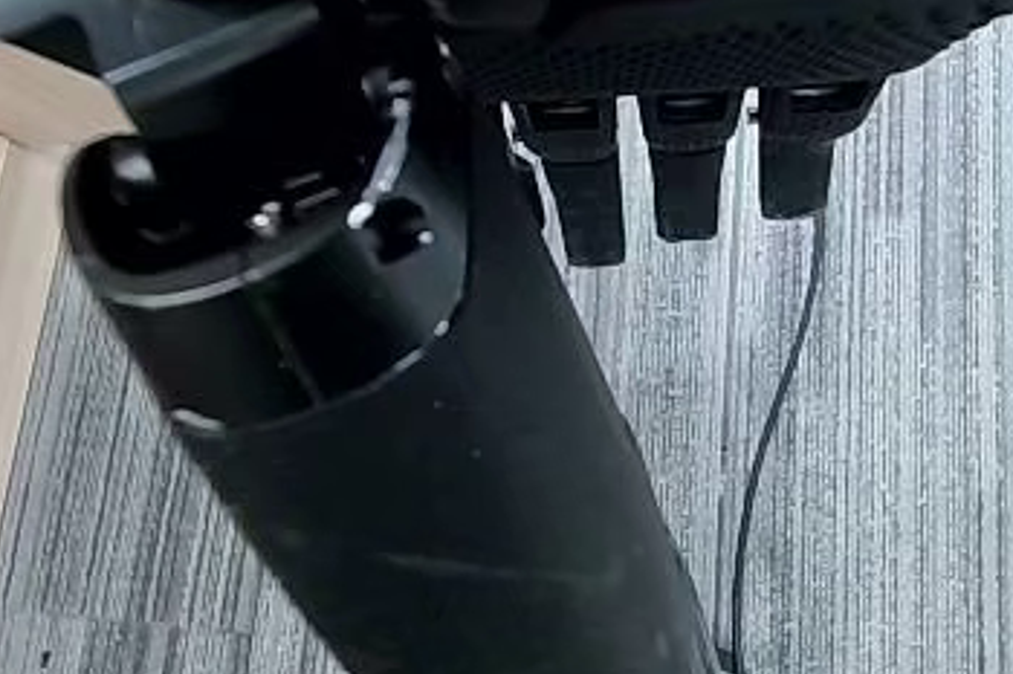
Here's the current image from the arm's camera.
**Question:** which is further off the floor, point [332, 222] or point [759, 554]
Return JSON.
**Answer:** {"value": "point [332, 222]"}

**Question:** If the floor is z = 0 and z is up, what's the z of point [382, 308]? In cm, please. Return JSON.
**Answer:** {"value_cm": 50.6}

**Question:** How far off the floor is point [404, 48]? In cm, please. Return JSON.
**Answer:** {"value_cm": 51.1}

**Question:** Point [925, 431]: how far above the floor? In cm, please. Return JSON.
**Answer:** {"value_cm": 0.0}

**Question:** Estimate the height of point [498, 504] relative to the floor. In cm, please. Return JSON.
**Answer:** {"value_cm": 49.1}

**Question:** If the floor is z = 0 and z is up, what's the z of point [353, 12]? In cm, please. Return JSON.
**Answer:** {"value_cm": 51.5}

